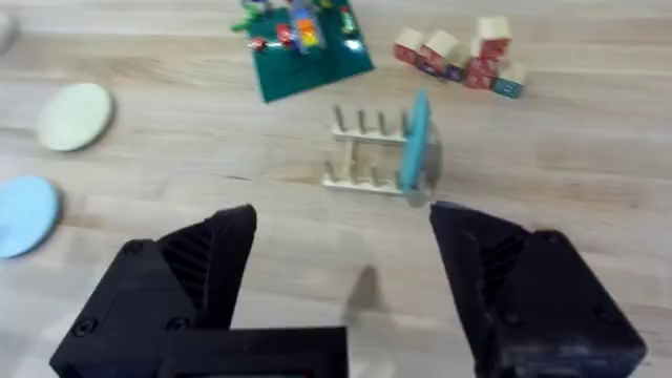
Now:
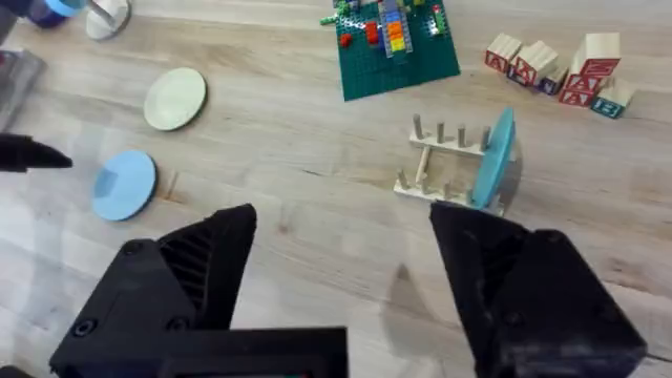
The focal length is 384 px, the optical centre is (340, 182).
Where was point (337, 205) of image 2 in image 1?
[266, 208]
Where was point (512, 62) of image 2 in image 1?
[420, 52]
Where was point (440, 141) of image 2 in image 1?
[363, 132]
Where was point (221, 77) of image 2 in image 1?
[127, 90]
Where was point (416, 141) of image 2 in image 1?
[339, 134]
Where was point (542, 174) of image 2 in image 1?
[460, 154]
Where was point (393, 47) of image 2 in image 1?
[306, 42]
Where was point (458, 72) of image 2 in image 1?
[371, 68]
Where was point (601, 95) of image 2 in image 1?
[501, 76]
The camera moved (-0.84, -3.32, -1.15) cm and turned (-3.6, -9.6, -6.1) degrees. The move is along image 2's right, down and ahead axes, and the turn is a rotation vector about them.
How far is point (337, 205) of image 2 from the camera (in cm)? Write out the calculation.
Same point in image 1: (266, 208)
Lens distortion: small
Corrected for the turn = (266, 208) rotated by (3.6, 9.6, 6.1) degrees = (330, 179)
Shift in y = 179 − 205 = -26 px
Pixels from centre = 179 − 182 = -3 px
Depth = (focal length × move down − pixels from centre × move ahead) ÷ shift = (384 × (-3.32) − (-3) × (-1.15)) ÷ (-26) = (-1274.88 − 3.45) ÷ (-26) = -1278.33 ÷ (-26) = 49.2 cm
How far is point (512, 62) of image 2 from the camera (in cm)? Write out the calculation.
Same point in image 1: (420, 52)
Lens distortion: small
Corrected for the turn = (420, 52) rotated by (3.6, 9.6, 6.1) degrees = (509, 30)
Shift in y = 30 − 62 = -32 px
Pixels from centre = 30 − 182 = -152 px
Depth = (focal length × move down − pixels from centre × move ahead) ÷ shift = (384 × (-3.32) − (-152) × (-1.15)) ÷ (-32) = (-1274.88 − 174.8) ÷ (-32) = -1449.68 ÷ (-32) = 45.3 cm
